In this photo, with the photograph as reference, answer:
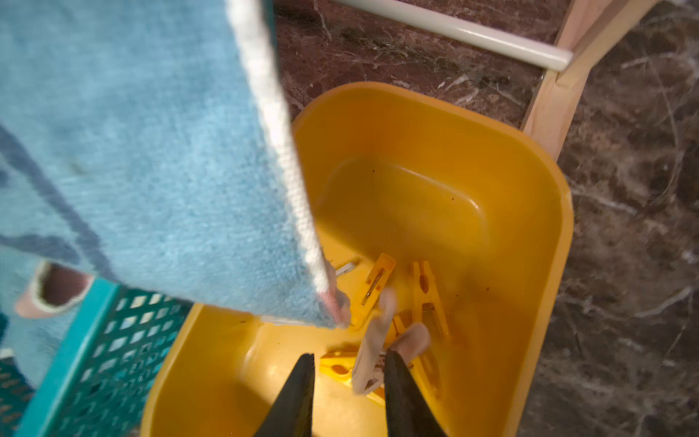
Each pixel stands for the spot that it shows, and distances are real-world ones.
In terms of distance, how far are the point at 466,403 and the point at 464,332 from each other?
0.04m

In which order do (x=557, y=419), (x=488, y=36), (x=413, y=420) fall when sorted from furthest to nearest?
(x=488, y=36)
(x=557, y=419)
(x=413, y=420)

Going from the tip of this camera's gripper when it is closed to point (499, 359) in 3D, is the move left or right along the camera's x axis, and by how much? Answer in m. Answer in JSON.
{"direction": "right", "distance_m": 0.079}

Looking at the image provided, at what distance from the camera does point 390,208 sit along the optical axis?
19.2cm

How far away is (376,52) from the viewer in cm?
22.3

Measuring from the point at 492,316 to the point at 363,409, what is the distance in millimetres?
102

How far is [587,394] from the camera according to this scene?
157mm

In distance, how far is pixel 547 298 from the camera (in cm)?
11.4

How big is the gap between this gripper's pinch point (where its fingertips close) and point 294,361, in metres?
0.10

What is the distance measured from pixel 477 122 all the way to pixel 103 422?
9.69 inches

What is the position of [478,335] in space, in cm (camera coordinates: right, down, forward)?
(8.3, 6.5, 15.4)

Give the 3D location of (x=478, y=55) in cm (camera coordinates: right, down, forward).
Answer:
(11.5, -13.8, 21.3)

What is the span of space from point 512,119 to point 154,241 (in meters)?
0.25

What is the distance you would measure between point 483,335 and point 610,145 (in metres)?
0.18

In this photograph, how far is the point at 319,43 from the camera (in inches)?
9.23

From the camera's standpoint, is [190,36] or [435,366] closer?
[190,36]

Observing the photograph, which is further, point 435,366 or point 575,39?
point 575,39

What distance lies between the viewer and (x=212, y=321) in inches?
5.60

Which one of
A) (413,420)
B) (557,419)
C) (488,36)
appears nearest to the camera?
(413,420)

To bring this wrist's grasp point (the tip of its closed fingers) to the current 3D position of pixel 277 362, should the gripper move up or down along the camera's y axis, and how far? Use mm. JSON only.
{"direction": "down", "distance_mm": 44}

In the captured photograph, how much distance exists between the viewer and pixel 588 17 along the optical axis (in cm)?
20.1

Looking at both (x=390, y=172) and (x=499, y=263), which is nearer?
(x=499, y=263)

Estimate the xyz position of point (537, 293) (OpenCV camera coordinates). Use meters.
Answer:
(0.093, 0.031, 0.118)

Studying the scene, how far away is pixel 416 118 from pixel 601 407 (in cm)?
20.6

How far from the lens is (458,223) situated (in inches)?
7.22

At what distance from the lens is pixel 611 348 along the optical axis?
0.525ft

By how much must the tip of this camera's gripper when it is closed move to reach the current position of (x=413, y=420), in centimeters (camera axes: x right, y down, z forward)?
(1.6, -0.4, -3.3)
